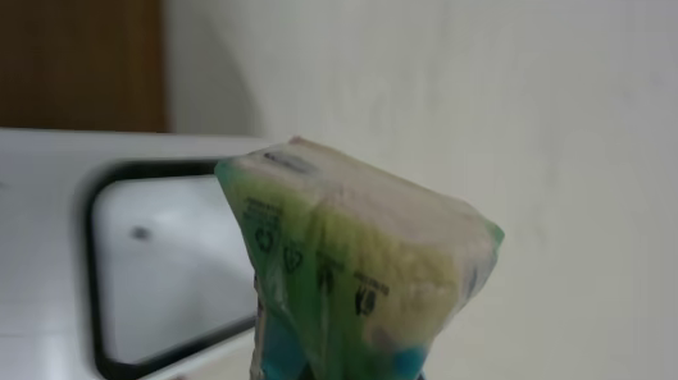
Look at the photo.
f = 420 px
<question>Suppose a radar at the camera lens pinged once. Would the echo off the scanner at pixel (28, 284) arrive before the echo off the green packet at pixel (355, 291)?</question>
<answer>No</answer>
<question>In a left-right mirrored copy of this photo, which side shows the scanner at pixel (28, 284), left or right?</question>
<answer>Right</answer>
<question>Counting objects from the left edge of the photo, would the scanner at pixel (28, 284) be counted before the green packet at pixel (355, 291)?</question>
<answer>Yes</answer>
